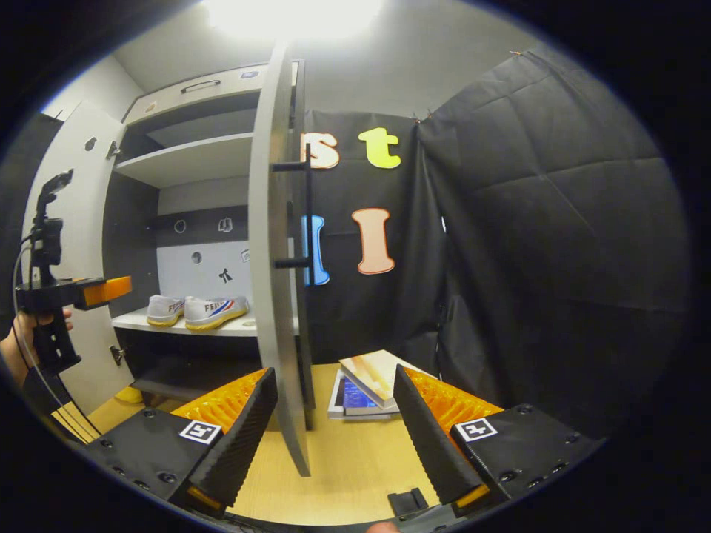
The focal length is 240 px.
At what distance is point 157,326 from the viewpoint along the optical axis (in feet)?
1.127

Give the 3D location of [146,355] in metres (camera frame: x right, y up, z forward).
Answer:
(-0.579, -0.283, 0.421)

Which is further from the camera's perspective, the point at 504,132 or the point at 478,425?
the point at 504,132

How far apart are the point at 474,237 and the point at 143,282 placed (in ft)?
3.659

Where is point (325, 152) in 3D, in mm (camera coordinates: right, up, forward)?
(-125, 584, 954)

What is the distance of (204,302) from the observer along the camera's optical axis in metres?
0.369

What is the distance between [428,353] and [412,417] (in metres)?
0.994

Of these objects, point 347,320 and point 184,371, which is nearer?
point 184,371

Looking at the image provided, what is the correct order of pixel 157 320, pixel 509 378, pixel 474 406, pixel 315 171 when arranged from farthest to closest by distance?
pixel 315 171 > pixel 509 378 > pixel 157 320 > pixel 474 406

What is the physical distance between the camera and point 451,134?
2.658ft

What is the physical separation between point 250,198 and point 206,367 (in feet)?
2.021

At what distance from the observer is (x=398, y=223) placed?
1029 millimetres

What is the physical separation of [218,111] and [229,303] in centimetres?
57.8

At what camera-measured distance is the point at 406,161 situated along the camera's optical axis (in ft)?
3.437

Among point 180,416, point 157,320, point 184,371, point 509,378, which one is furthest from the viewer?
point 509,378

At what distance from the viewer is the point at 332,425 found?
452mm

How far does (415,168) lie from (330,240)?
1.943 feet

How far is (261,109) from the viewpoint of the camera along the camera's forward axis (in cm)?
15.2

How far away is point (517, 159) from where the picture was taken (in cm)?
50.2

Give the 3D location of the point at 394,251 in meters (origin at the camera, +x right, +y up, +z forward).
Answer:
(0.171, 0.075, 1.025)

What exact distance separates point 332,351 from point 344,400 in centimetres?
43.4

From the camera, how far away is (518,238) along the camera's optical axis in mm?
566

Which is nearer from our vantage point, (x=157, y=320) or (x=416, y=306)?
(x=157, y=320)
